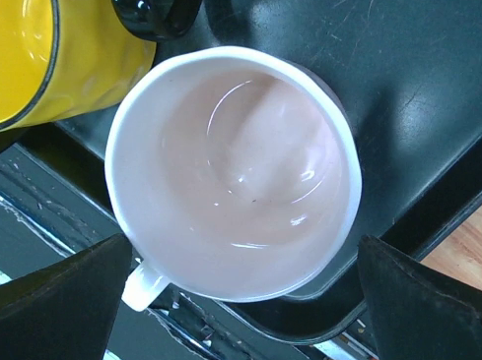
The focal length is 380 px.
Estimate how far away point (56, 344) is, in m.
0.10
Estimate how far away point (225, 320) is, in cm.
25.3
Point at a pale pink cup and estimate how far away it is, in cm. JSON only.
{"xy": [235, 247], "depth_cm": 16.9}
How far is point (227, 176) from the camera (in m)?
0.20
